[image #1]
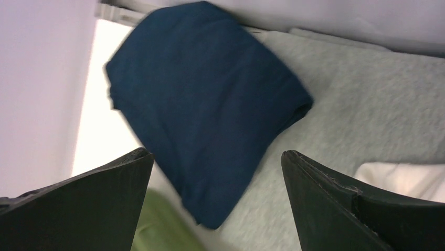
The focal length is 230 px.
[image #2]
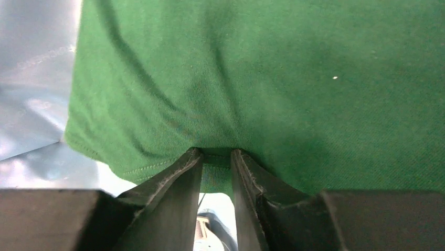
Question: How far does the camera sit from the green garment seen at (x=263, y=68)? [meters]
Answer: Roughly 0.101 metres

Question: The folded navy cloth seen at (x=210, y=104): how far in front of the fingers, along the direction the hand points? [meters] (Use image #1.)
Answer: Roughly 0.104 metres

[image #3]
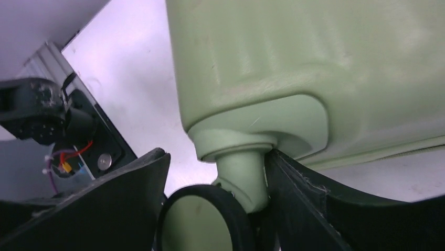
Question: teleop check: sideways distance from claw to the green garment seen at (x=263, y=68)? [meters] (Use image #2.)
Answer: Right: 0.022 metres

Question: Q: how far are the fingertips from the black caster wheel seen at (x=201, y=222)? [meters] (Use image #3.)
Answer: Roughly 0.054 metres

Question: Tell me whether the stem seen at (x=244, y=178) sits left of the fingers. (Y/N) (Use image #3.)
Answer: N

